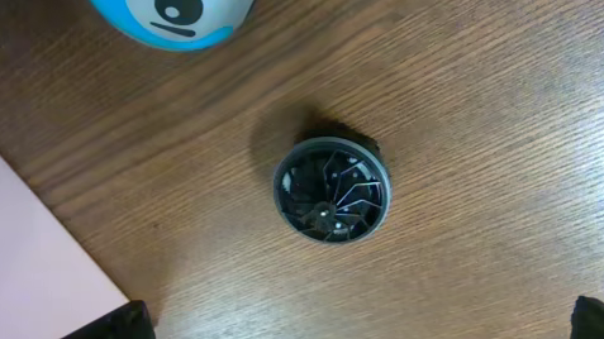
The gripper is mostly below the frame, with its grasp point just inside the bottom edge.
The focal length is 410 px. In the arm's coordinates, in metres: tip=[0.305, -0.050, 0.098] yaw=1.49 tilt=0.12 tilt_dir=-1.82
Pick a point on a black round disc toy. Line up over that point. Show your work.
Black round disc toy: pixel (331, 182)
Where the gripper would land: (375, 174)
Offset right in the picture ≈ -0.019 m
Offset up in the picture ≈ -0.004 m
Picture right, in the arm's axes = (cos(yaw), sin(yaw)) = (cos(1.49), sin(1.49)) = (0.081, 0.997)
Picture up, in the arm's axes = (-sin(yaw), cos(yaw)) = (-0.997, 0.081)
Move = offset right * picture right + offset up * picture up = -0.019 * (0.081, 0.997) + (-0.004) * (-0.997, 0.081) = (0.002, -0.019) m
Goal = tip + move = (0.305, -0.050) + (0.002, -0.019) = (0.307, -0.069) m
Distance to move = sqrt(0.002^2 + (-0.019)^2) = 0.019 m
Already lined up (within 0.02 m)? 0.019 < 0.02, so yes
